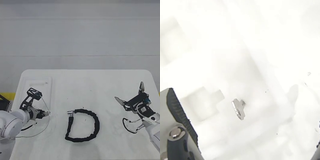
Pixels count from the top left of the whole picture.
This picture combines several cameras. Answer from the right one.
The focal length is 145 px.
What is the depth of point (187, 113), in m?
0.181
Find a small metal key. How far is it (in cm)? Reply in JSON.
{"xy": [238, 108], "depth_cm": 17.7}
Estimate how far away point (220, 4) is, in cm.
16.0
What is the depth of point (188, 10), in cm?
16.4
